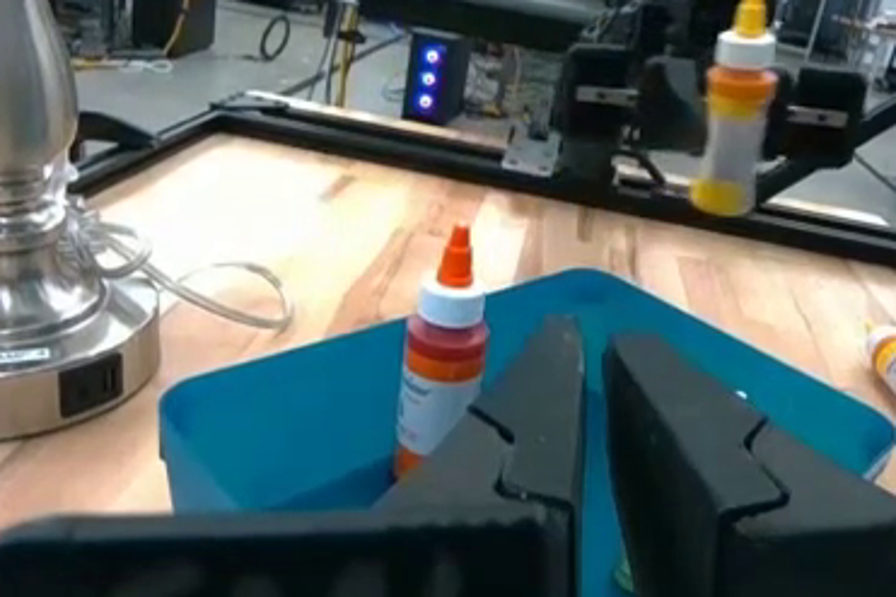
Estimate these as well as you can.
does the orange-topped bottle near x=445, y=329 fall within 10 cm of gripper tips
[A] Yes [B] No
B
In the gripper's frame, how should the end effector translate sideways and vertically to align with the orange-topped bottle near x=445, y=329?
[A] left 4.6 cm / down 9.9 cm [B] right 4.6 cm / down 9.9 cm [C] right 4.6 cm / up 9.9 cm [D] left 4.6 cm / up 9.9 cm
A
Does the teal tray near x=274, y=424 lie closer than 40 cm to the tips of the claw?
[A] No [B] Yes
B
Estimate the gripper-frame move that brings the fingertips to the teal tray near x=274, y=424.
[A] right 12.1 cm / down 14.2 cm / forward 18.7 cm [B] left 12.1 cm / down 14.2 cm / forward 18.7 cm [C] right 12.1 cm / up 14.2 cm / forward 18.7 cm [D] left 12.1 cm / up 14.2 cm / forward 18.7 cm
B
